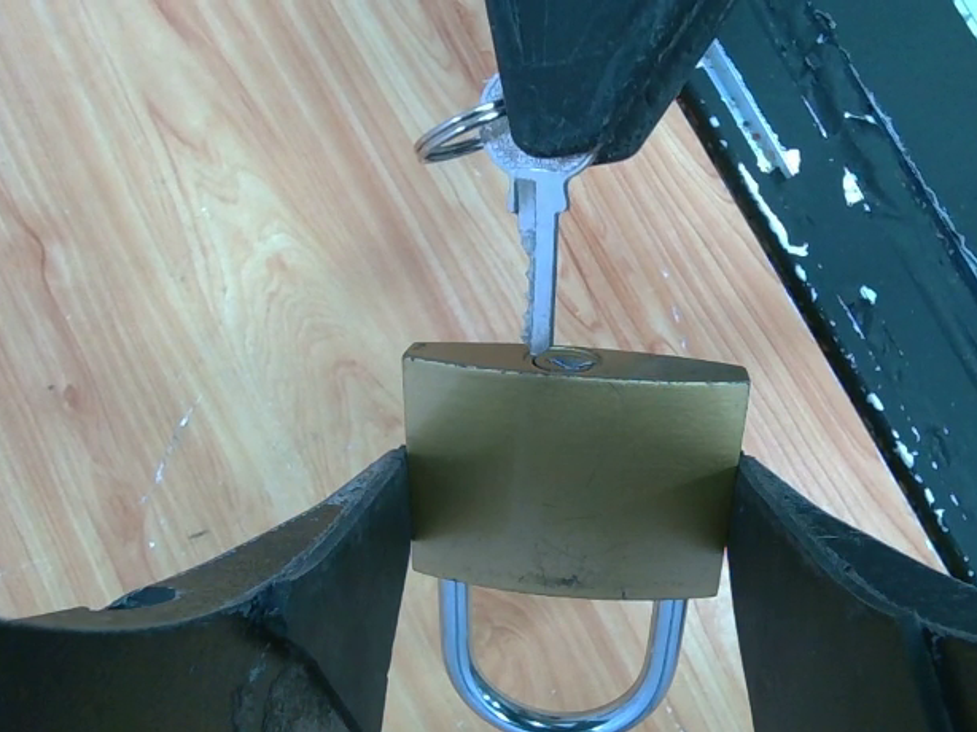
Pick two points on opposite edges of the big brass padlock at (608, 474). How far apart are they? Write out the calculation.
True span ≈ 6.4 cm
Endpoints: (409, 461), (733, 483)
Span in the image = √((733 - 409)² + (483 - 461)²) = 325 px
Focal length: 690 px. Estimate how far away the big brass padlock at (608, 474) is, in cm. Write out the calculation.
Distance = focal length · true span / span in the image = 690 · 6.4 / 325 = 13.6 cm
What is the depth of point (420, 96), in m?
0.275
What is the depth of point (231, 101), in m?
0.272
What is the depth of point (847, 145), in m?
0.279
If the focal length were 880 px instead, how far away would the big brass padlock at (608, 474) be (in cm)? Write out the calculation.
Distance = focal length · true span / span in the image = 880 · 6.4 / 325 = 17.3 cm
